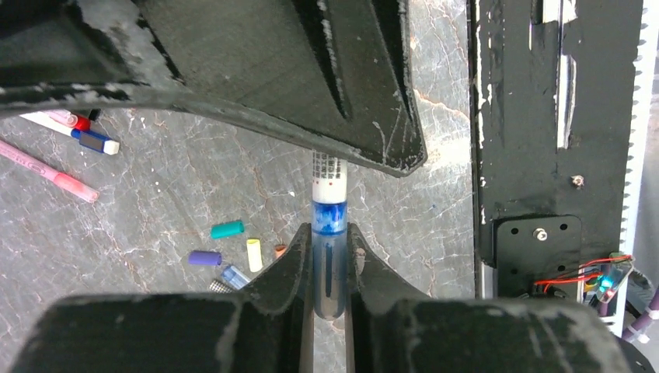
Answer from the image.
Depth reading at the pink pen at [50, 173]? Round it. Write numbers in words.

thirty-two centimetres

Which one is the hand closer to, the white-barrelled pen at [328, 173] or the black base rail at [528, 155]?

the white-barrelled pen

State the lateral offset of the pink pen at [50, 173] with respect to the gripper tips. Round it. Write numbers in words.

twenty-seven centimetres to the left

